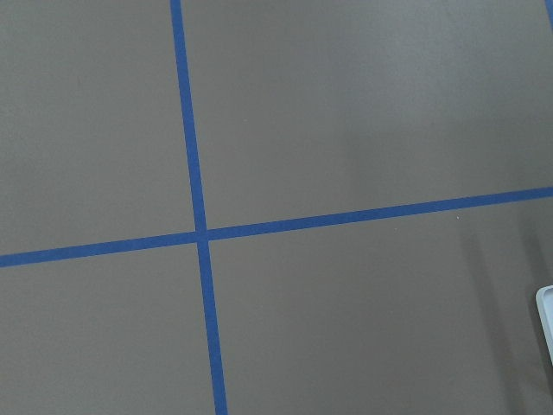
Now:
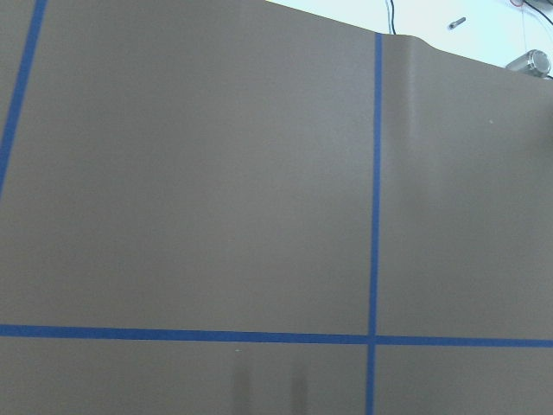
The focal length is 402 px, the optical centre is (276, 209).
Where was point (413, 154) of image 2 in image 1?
out of view
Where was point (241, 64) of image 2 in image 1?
out of view
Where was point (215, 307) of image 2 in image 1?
[423, 178]
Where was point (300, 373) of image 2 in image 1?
[529, 231]
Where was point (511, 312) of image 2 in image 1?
out of view
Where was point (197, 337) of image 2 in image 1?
[413, 211]
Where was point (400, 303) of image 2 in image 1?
out of view
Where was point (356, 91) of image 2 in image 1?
out of view
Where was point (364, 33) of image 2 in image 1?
out of view
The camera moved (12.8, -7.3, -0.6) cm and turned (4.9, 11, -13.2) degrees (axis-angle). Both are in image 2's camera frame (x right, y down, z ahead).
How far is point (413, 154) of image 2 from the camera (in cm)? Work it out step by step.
Same point in image 1: out of view, so can't triangulate
Depth ≈ 53.0 cm
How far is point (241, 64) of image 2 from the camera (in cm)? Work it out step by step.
Same point in image 1: out of view, so can't triangulate
Depth ≈ 47.5 cm
